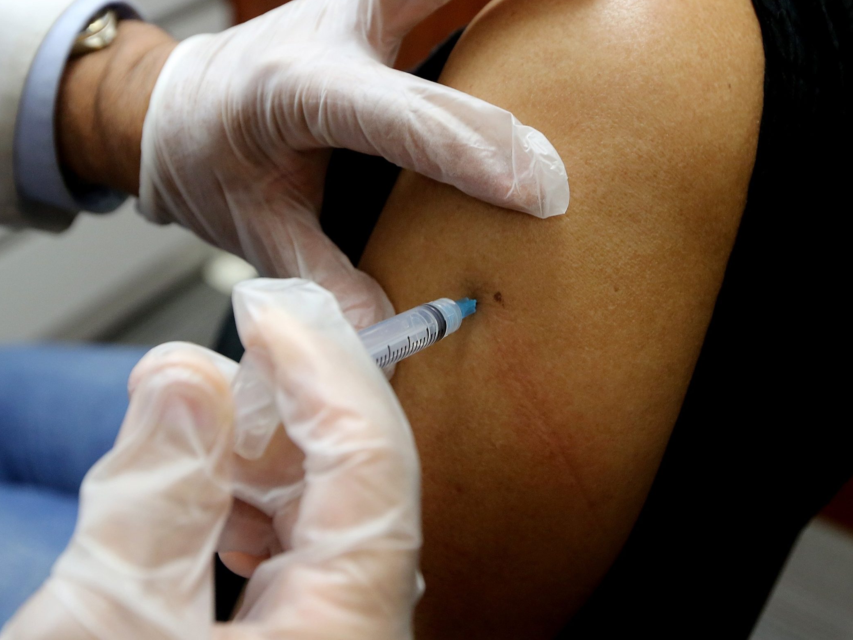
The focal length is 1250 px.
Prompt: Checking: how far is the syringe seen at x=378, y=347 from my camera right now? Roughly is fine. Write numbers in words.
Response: Thirteen inches.

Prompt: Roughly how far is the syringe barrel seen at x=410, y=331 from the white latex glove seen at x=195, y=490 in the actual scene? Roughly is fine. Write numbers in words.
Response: Three inches.

